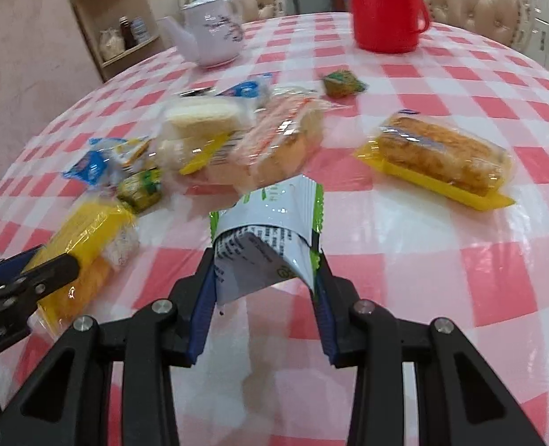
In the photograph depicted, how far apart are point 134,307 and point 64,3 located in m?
1.15

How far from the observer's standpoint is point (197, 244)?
196 millimetres

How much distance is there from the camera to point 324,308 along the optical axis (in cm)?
8.7

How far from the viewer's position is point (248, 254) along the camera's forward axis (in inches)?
4.10

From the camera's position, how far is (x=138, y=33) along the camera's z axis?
87.9cm

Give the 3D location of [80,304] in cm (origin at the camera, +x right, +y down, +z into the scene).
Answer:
(-14.3, 6.7, 16.0)

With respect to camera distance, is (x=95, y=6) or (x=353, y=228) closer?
(x=353, y=228)

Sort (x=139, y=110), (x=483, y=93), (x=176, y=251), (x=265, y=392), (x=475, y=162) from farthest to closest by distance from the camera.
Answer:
1. (x=139, y=110)
2. (x=483, y=93)
3. (x=176, y=251)
4. (x=475, y=162)
5. (x=265, y=392)

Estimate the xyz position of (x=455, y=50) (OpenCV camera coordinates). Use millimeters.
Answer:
(369, -322, 369)

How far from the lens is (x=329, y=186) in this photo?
8.25 inches

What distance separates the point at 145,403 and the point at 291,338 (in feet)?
0.35

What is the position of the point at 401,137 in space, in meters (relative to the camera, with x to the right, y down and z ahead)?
(0.094, -0.060, 0.177)

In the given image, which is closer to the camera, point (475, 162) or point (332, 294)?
point (332, 294)

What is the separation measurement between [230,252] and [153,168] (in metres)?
0.18

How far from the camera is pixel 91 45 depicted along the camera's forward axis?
74.3 centimetres

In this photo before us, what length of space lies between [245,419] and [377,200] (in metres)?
0.17

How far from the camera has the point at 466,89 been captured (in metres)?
0.27

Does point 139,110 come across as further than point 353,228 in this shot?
Yes

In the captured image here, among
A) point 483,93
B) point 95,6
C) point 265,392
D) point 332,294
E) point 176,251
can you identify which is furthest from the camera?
point 95,6

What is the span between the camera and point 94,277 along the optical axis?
170 mm

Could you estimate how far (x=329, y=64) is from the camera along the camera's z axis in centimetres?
37.7

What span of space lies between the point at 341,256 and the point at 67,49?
1177 millimetres

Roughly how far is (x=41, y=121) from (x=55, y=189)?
907 mm
